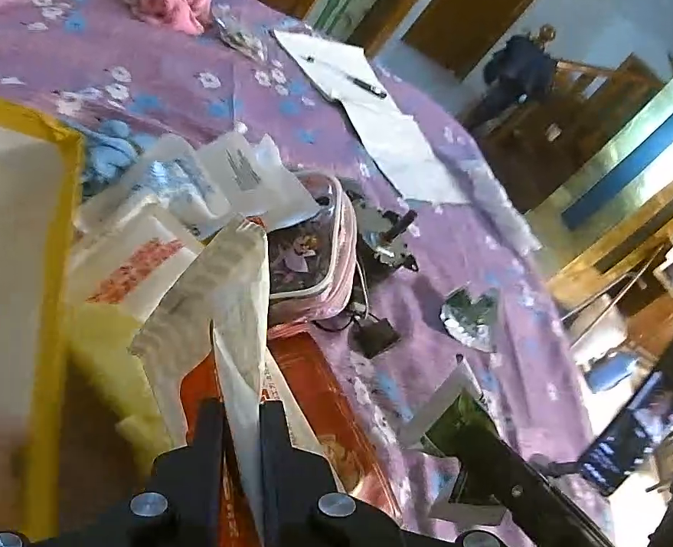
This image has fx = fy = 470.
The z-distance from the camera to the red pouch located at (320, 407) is 25.2cm.
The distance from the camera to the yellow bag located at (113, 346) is 19.1cm.
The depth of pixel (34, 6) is 34.4cm.
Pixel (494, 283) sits 54.6cm from the camera.
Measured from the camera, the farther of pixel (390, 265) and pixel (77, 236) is pixel (390, 265).
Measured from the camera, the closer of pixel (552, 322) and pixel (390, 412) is pixel (390, 412).
